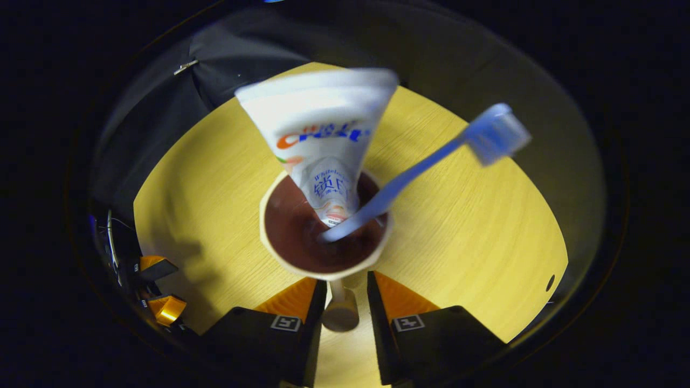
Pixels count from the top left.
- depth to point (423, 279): 0.170 meters
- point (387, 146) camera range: 0.242 meters
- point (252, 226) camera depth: 0.204 meters
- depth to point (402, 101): 0.282 meters
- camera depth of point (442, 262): 0.175 meters
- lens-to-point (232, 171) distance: 0.238 meters
